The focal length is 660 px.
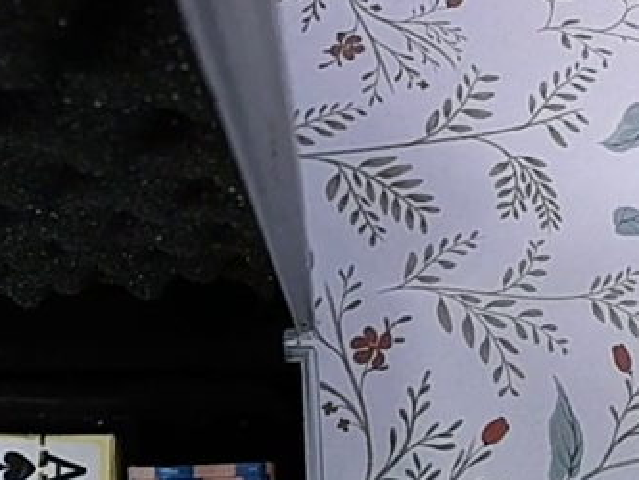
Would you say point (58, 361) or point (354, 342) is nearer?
point (58, 361)

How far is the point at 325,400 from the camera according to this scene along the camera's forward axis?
19.9 cm

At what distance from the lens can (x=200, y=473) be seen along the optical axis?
0.149 meters

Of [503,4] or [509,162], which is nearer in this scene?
[509,162]

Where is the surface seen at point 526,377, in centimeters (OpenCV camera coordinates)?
(6.7, 4.4, 20.0)

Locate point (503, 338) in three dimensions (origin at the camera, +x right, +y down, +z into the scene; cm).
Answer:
(6.0, 3.2, 20.5)

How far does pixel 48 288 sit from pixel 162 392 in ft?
0.130

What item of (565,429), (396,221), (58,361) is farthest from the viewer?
(396,221)

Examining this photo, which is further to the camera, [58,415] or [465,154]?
[465,154]

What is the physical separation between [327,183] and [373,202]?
17mm

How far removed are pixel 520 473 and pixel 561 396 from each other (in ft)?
0.090

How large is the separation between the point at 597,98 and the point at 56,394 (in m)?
0.214

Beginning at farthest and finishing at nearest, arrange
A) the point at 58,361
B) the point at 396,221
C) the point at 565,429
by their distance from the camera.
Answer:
the point at 396,221 → the point at 565,429 → the point at 58,361

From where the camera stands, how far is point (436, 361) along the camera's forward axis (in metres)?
0.203

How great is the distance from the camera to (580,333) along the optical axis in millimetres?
205

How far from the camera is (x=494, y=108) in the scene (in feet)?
0.766

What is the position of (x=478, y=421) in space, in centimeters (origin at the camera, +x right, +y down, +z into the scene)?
(5.1, 5.6, 19.6)

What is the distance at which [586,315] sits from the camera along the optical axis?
0.207 metres

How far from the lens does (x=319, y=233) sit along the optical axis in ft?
0.711

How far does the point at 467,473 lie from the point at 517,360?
3.9 cm

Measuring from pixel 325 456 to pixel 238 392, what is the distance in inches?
1.80

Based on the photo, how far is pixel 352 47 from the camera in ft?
0.797

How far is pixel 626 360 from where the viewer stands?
0.202 metres
